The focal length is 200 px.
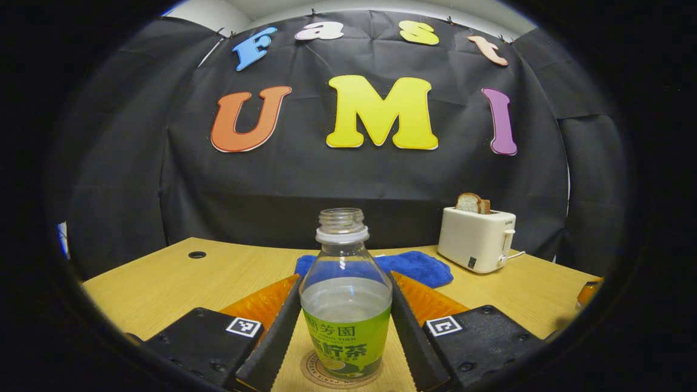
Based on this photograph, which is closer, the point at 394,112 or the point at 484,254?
the point at 484,254

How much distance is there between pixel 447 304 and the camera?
8.5cm

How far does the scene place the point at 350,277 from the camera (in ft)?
0.32

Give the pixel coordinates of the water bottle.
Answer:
(346,314)

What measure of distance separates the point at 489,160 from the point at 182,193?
1052 mm

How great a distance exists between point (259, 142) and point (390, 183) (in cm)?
38.7

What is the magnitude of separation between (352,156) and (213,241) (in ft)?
1.69

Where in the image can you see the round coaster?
(318, 371)

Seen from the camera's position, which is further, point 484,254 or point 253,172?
point 253,172

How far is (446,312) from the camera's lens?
0.08m

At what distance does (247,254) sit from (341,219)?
439mm

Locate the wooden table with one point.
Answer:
(157,284)

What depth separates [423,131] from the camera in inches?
19.43

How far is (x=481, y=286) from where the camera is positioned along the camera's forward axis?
0.27m

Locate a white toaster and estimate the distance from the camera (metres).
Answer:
(477,239), 0.339 metres

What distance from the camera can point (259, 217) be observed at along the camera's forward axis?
1.608 ft

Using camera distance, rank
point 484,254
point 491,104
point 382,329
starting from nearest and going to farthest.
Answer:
point 382,329
point 484,254
point 491,104

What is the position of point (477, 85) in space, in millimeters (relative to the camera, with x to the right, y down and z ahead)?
(501, -483, 491)

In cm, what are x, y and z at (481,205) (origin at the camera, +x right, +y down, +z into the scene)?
(32.3, 2.7, 38.2)

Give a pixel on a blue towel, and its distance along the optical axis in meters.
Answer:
(416, 265), 0.365 meters

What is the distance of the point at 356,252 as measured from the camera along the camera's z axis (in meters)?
0.11

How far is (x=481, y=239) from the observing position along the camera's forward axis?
326 millimetres
